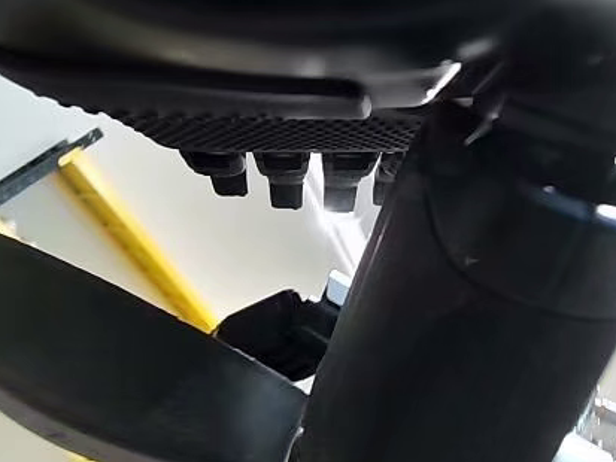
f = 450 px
depth from camera for the spot at (x=507, y=422)
Give it in cm. Roughly is fine. 7 cm
Is it the spot at (x=45, y=319) or the spot at (x=606, y=242) that's closer to the camera? the spot at (x=606, y=242)
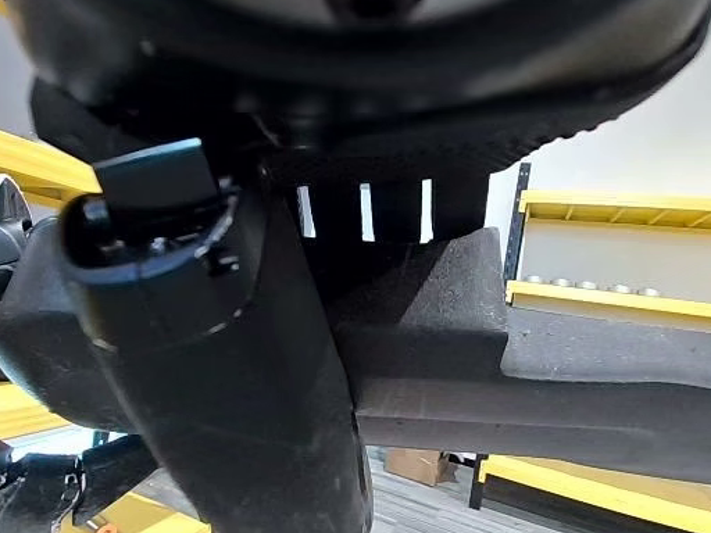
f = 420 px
depth from camera for the spot at (x=232, y=501)
Give it in cm. Roughly is fine. 8 cm
Is it the spot at (x=551, y=15) or the spot at (x=136, y=246) that's closer to the camera? the spot at (x=551, y=15)
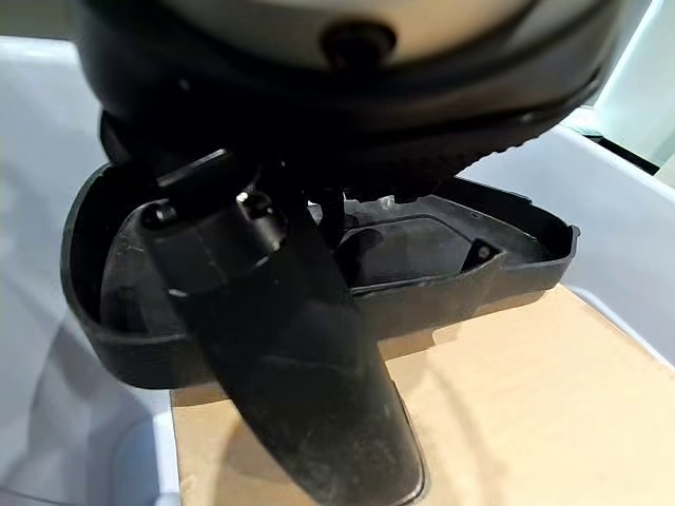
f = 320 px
depth from camera for the spot at (x=341, y=382)
Give it in cm. Roughly is fine. 7 cm
Is it the spot at (x=314, y=333) or the spot at (x=411, y=281) that's closer to the camera? the spot at (x=314, y=333)
